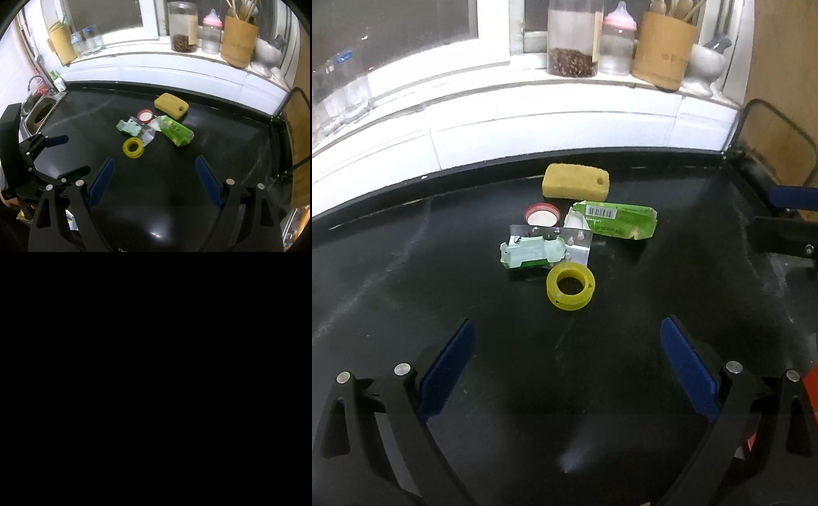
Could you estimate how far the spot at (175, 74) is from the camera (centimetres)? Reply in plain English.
The spot at (175, 74) appears at a camera distance of 35.6 cm.
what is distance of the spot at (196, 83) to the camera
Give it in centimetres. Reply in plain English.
The spot at (196, 83) is at a depth of 35.5 cm.
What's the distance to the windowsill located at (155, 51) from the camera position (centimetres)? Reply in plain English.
The windowsill located at (155, 51) is at a depth of 31.3 cm.
